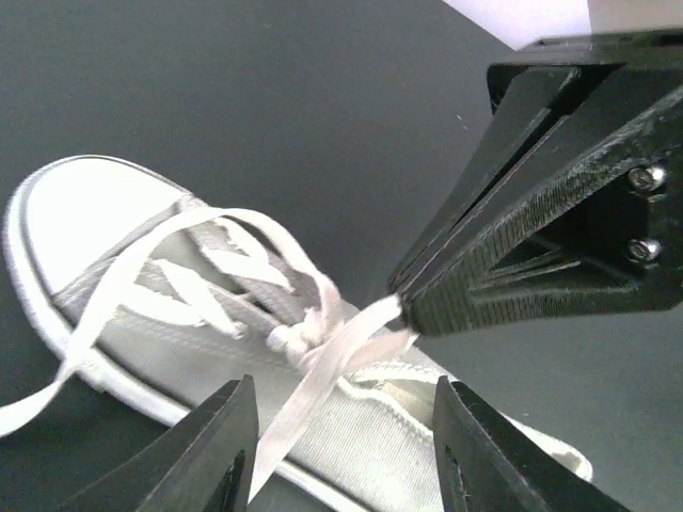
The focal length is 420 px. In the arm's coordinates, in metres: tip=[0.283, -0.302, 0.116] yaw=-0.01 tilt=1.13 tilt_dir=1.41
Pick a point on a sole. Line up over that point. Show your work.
Sole: at (102, 373)
Where the gripper would land: (278, 474)
Gap right in the picture ≈ -0.072 m
Gap up in the picture ≈ 0.031 m
Picture right, in the arm's axes = (cos(yaw), sin(yaw)) = (cos(-0.01), sin(-0.01)) = (1.000, -0.010)
Picture up, in the arm's axes = (-sin(yaw), cos(yaw)) = (0.010, 1.000)
Move = gap right · picture right + gap up · picture up = -0.072 · (1.000, -0.010) + 0.031 · (0.010, 1.000) = (-0.072, 0.032) m
Goal = tip + move = (0.283, -0.302) + (-0.072, 0.032) = (0.211, -0.270) m
Distance to move = √((-0.072)² + 0.032²) = 0.079 m
Lined up already (within 0.02 m)? 0.079 ≥ 0.02, so no
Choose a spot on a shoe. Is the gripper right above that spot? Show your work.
Shoe: at (147, 287)
Where the gripper would land: (278, 474)
Gap right in the picture ≈ -0.063 m
Gap up in the picture ≈ 0.059 m
Picture right, in the arm's axes = (cos(yaw), sin(yaw)) = (cos(-0.01), sin(-0.01)) = (1.000, -0.010)
Picture up, in the arm's axes = (-sin(yaw), cos(yaw)) = (0.010, 1.000)
Move = gap right · picture right + gap up · picture up = -0.063 · (1.000, -0.010) + 0.059 · (0.010, 1.000) = (-0.062, 0.060) m
Goal = tip + move = (0.283, -0.302) + (-0.062, 0.060) = (0.221, -0.242) m
Distance to move = √((-0.062)² + 0.060²) = 0.086 m
Lined up (within 0.02 m)? 0.086 ≥ 0.02, so no
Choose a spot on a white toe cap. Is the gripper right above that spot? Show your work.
White toe cap: at (83, 202)
Where the gripper would land: (278, 474)
Gap right in the picture ≈ -0.099 m
Gap up in the picture ≈ 0.096 m
Picture right, in the arm's axes = (cos(yaw), sin(yaw)) = (cos(-0.01), sin(-0.01)) = (1.000, -0.010)
Picture up, in the arm's axes = (-sin(yaw), cos(yaw)) = (0.010, 1.000)
Move = gap right · picture right + gap up · picture up = -0.099 · (1.000, -0.010) + 0.096 · (0.010, 1.000) = (-0.098, 0.097) m
Goal = tip + move = (0.283, -0.302) + (-0.098, 0.097) = (0.185, -0.205) m
Distance to move = √((-0.098)² + 0.097²) = 0.138 m
Lined up (within 0.02 m)? 0.138 ≥ 0.02, so no
